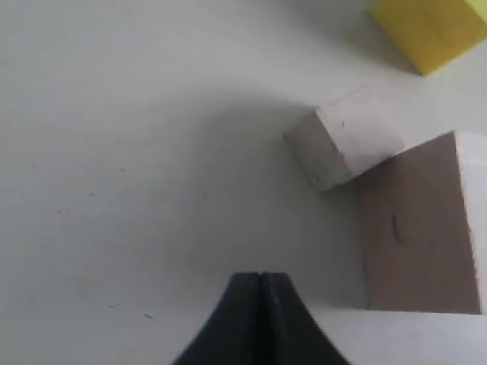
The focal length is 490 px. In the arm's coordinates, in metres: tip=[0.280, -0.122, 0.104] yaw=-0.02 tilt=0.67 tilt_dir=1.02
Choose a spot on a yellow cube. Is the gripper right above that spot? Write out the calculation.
Yellow cube: pixel (448, 5)
Where the gripper would land: (164, 295)
Offset right in the picture ≈ 0.148 m
Offset up in the picture ≈ 0.161 m
Picture right, in the arm's axes = (cos(yaw), sin(yaw)) = (cos(-0.02), sin(-0.02)) = (1.000, -0.020)
Picture up, in the arm's axes = (-sin(yaw), cos(yaw)) = (0.020, 1.000)
Move = offset right × picture right + offset up × picture up = 0.148 × (1.000, -0.020) + 0.161 × (0.020, 1.000) = (0.151, 0.158) m
Goal = tip + move = (0.280, -0.122) + (0.151, 0.158) = (0.431, 0.036) m
Distance to move = √(0.151² + 0.158²) = 0.219 m
Lined up (within 0.02 m)? 0.219 ≥ 0.02, so no
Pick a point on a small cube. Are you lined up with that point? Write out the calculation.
Small cube: pixel (339, 141)
Where the gripper would land: (164, 295)
Offset right in the picture ≈ 0.079 m
Offset up in the picture ≈ 0.076 m
Picture right, in the arm's axes = (cos(yaw), sin(yaw)) = (cos(-0.02), sin(-0.02)) = (1.000, -0.020)
Picture up, in the arm's axes = (-sin(yaw), cos(yaw)) = (0.020, 1.000)
Move = offset right × picture right + offset up × picture up = 0.079 × (1.000, -0.020) + 0.076 × (0.020, 1.000) = (0.081, 0.074) m
Goal = tip + move = (0.280, -0.122) + (0.081, 0.074) = (0.361, -0.048) m
Distance to move = √(0.081² + 0.074²) = 0.110 m
Lined up (within 0.02 m)? 0.110 ≥ 0.02, so no
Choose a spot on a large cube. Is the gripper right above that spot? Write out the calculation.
Large cube: pixel (471, 215)
Where the gripper would land: (164, 295)
Offset right in the picture ≈ 0.113 m
Offset up in the picture ≈ 0.034 m
Picture right, in the arm's axes = (cos(yaw), sin(yaw)) = (cos(-0.02), sin(-0.02)) = (1.000, -0.020)
Picture up, in the arm's axes = (-sin(yaw), cos(yaw)) = (0.020, 1.000)
Move = offset right × picture right + offset up × picture up = 0.113 × (1.000, -0.020) + 0.034 × (0.020, 1.000) = (0.114, 0.032) m
Goal = tip + move = (0.280, -0.122) + (0.114, 0.032) = (0.394, -0.090) m
Distance to move = √(0.114² + 0.032²) = 0.118 m
Lined up (within 0.02 m)? 0.118 ≥ 0.02, so no
